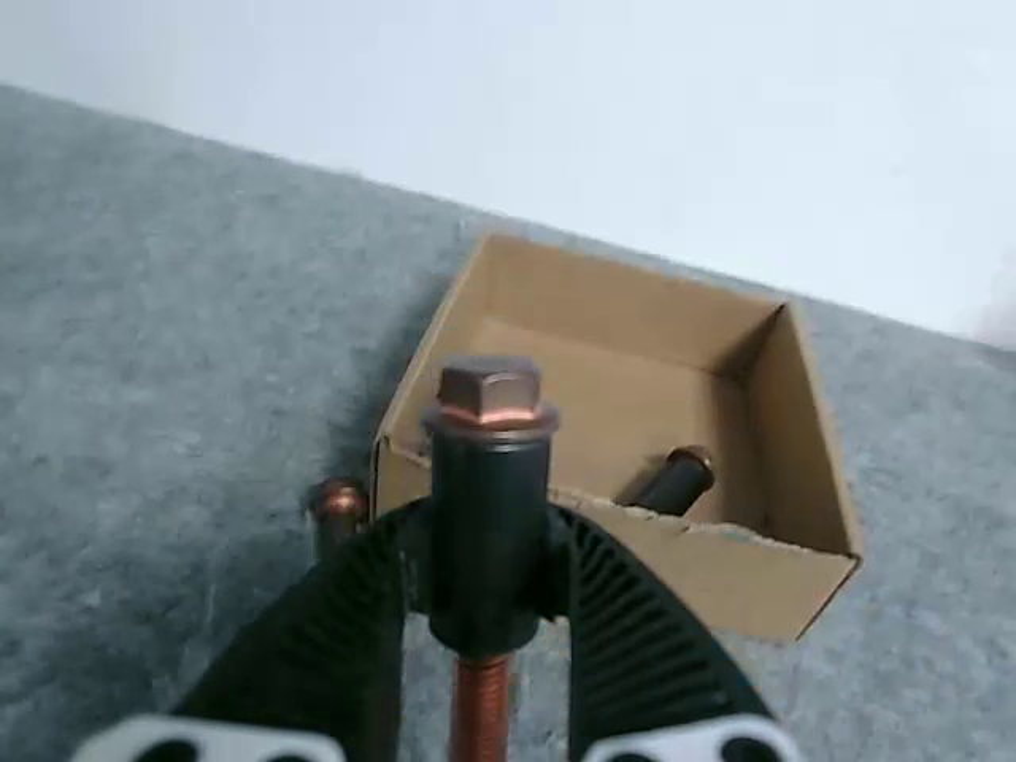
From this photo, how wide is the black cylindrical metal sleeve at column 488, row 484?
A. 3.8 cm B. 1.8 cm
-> B.
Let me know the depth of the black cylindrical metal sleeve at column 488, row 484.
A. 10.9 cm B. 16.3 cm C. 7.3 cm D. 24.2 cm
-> A.
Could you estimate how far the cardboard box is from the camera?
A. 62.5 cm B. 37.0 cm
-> B.
